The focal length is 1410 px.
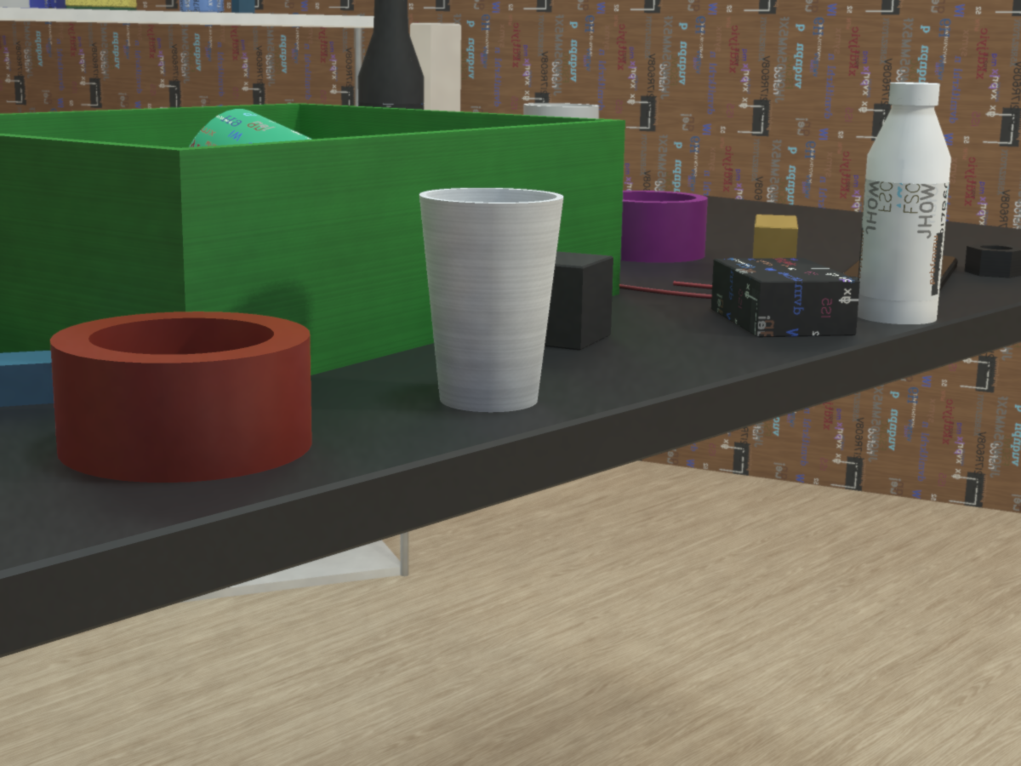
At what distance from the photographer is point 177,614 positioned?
2.459 metres

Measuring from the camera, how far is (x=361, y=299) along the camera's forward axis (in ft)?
2.484

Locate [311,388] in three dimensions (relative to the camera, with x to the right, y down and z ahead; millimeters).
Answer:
(-99, 3, 705)

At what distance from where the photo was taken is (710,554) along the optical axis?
9.163ft

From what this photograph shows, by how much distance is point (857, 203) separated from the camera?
3077 millimetres

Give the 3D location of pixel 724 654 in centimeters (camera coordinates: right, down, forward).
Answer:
(35.4, 45.0, 233.3)

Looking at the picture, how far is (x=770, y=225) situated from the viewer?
103.1 centimetres

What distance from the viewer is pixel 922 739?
2.060 meters

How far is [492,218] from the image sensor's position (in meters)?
0.635

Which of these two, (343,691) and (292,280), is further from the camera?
(343,691)

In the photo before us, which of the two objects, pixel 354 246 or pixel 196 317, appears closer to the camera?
pixel 196 317

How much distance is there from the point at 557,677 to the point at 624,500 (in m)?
0.916

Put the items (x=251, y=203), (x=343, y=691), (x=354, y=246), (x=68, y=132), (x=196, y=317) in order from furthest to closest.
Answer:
(x=343, y=691), (x=68, y=132), (x=354, y=246), (x=251, y=203), (x=196, y=317)

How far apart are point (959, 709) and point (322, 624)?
3.444ft

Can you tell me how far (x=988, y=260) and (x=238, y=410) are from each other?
0.722 metres

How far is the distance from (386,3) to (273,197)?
61.0 centimetres

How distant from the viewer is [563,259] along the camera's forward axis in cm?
81.7
